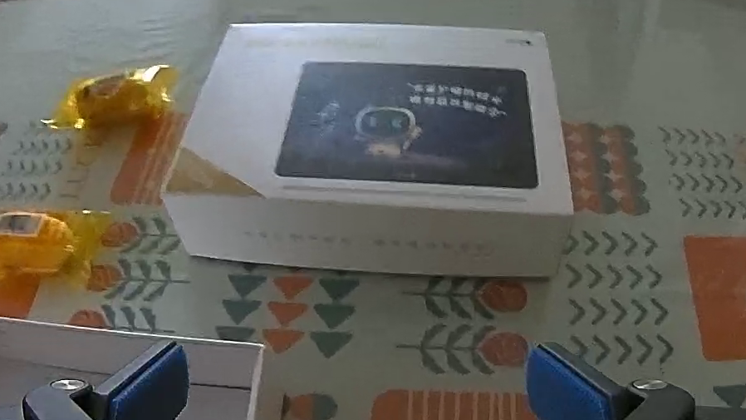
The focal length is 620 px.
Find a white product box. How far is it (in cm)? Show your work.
Pixel: (333, 145)
Edges: (182, 141), (565, 155)
Apparent size = √((565 − 182)² + (155 − 141)²) = 383 px
Actual size ≈ 24.8 cm
Distance from the camera = focal length × actual size / apparent size = 620 × 24.8 / 383 = 40.1 cm
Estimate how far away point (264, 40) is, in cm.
46.2
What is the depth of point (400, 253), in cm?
38.7
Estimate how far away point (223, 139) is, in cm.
39.7
